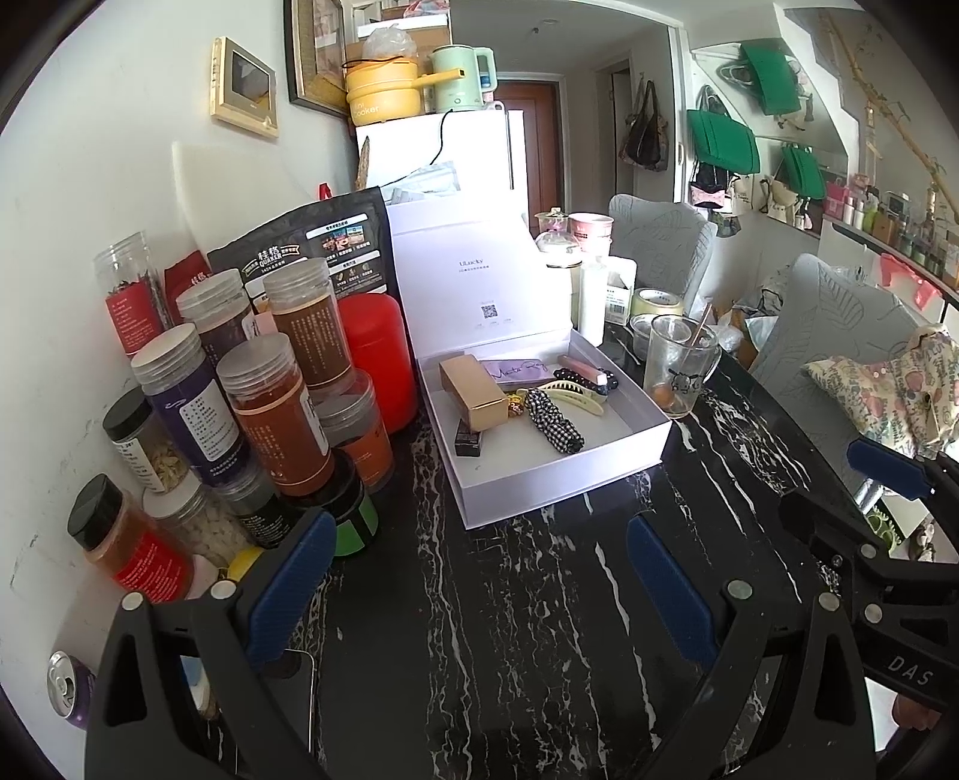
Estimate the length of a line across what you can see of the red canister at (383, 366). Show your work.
Real size ≈ 16.6 cm
Endpoints: (365, 293), (400, 430)
Apparent size = √((400 - 365)² + (430 - 293)²) = 141 px
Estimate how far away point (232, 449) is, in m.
0.237
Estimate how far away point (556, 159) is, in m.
3.264
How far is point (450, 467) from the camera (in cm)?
33.7
